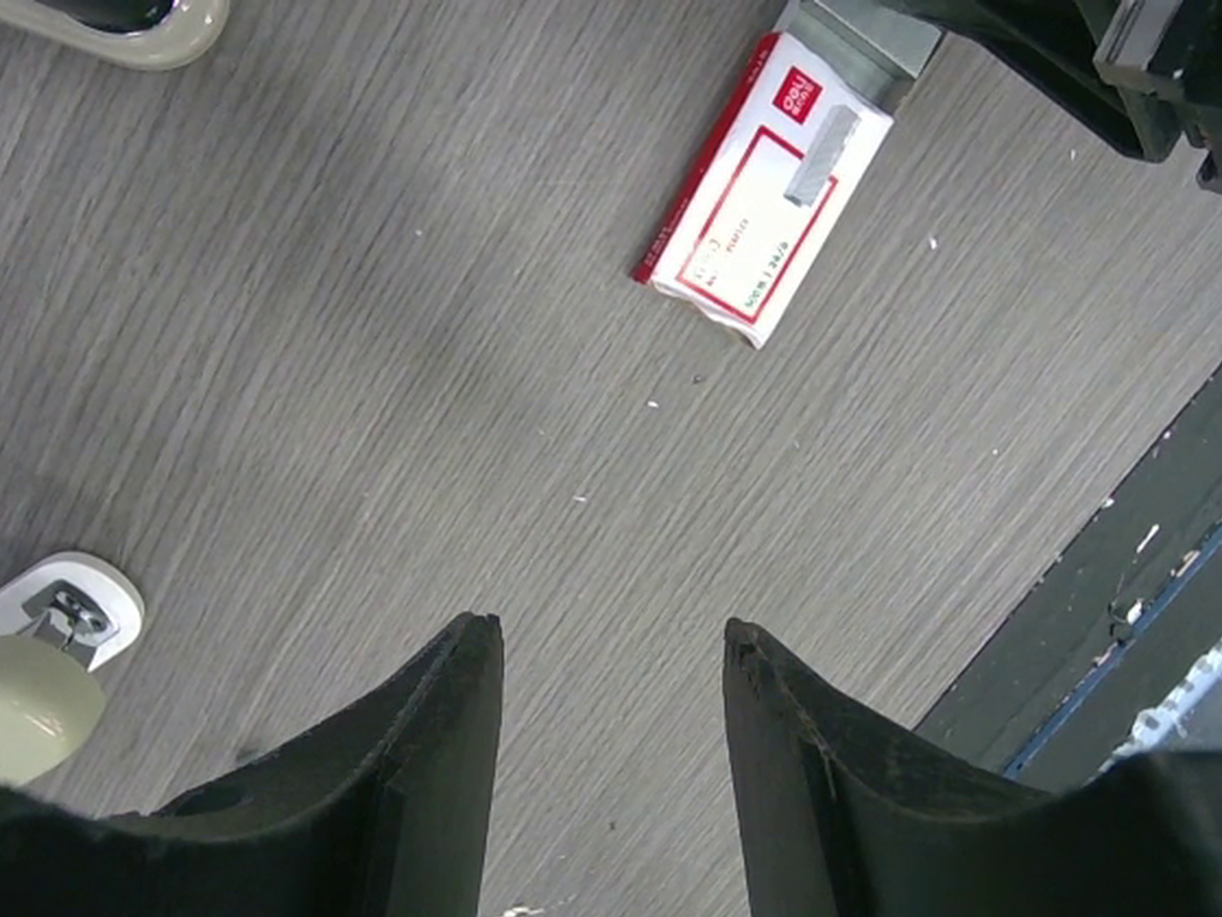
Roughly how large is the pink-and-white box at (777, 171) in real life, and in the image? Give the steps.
True span ~ 6.5 cm
Endpoints: (701, 308), (833, 71)
Span in pixels = sqrt((833 - 701)**2 + (308 - 71)**2) = 271 px
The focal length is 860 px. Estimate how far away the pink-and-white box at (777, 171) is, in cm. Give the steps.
Depth = focal length * true span / span in pixels = 860 * 6.5 / 271 = 20.6 cm
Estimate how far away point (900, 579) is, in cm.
30.1
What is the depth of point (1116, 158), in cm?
25.4
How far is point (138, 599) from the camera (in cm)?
22.3
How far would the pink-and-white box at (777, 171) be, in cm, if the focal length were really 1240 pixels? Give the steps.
Depth = focal length * true span / span in pixels = 1240 * 6.5 / 271 = 29.7 cm
